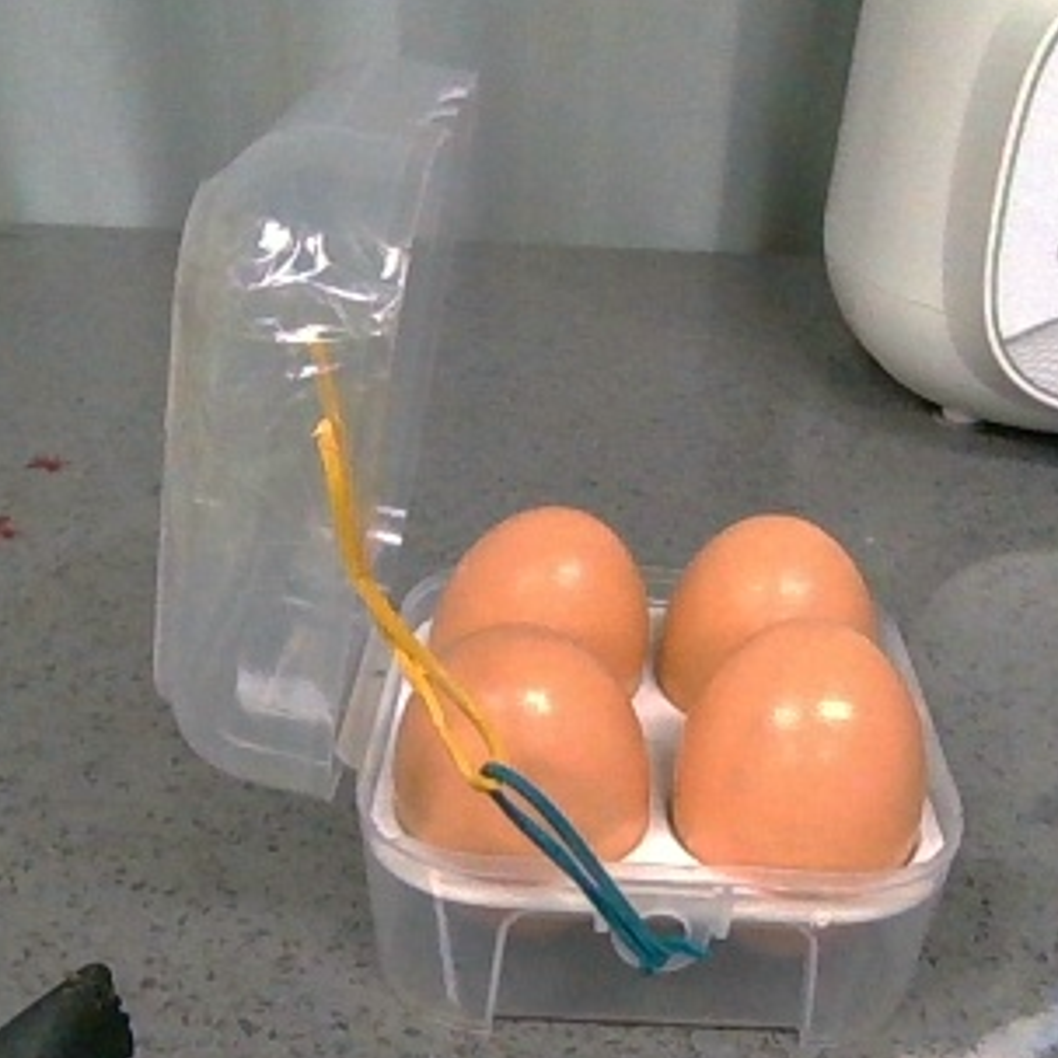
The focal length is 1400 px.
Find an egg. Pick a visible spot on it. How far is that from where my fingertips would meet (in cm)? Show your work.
Where the fingertips would meet: pixel (692, 1020), depth ≈ 10.2 cm
Egg: pixel (801, 773), depth ≈ 21.9 cm
Forward = object depth - fingertip depth = 21.9 - 10.2 = 11.7 cm
Right of the fingertips ≈ 2.7 cm
Down from the fingertips ≈ -1.4 cm
Straight-line distance = √(forward² + right² + down²) = √(11.7² + 2.7² + (-1.4)²) = 12.1 cm
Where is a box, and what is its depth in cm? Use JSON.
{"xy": [305, 267], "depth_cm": 16.8}
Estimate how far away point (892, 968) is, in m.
0.23
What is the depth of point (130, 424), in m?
0.46
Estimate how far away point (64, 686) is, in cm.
32.3
